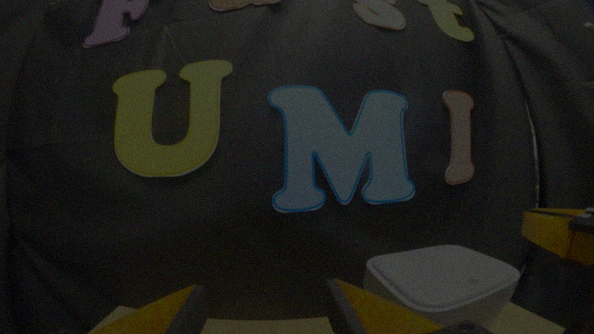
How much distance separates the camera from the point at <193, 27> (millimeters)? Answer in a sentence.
The scene depth at the point at <193, 27> is 582 mm.

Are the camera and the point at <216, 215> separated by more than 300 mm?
yep

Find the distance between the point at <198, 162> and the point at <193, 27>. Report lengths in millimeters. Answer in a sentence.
The direct distance between the point at <198, 162> and the point at <193, 27> works out to 440 mm.

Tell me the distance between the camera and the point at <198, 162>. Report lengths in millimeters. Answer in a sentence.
The camera sees the point at <198, 162> at a depth of 558 mm.

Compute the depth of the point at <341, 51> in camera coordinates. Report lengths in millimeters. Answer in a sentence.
Measured from the camera, the point at <341, 51> is 619 mm away.

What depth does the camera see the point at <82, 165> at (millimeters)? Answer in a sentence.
The scene depth at the point at <82, 165> is 508 mm.

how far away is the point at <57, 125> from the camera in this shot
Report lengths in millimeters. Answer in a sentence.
The camera sees the point at <57, 125> at a depth of 498 mm.

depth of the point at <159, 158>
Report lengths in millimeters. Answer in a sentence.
The scene depth at the point at <159, 158> is 544 mm.

